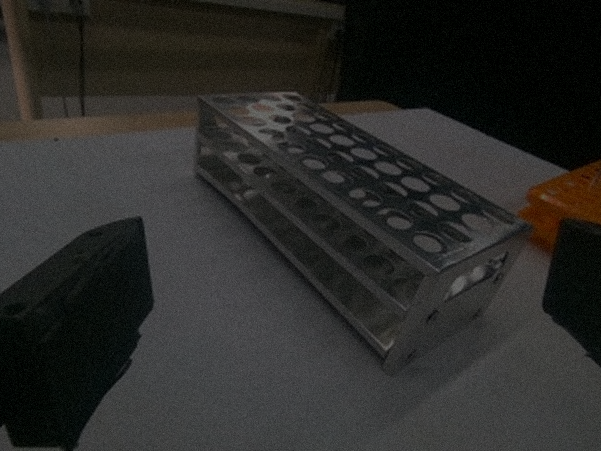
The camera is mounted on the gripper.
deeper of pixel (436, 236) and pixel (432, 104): pixel (432, 104)
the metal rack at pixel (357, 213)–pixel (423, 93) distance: 139 centimeters
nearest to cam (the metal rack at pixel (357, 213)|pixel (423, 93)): the metal rack at pixel (357, 213)
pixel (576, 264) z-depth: 9 centimeters
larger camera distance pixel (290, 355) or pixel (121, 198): pixel (121, 198)
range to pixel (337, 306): 25 centimeters
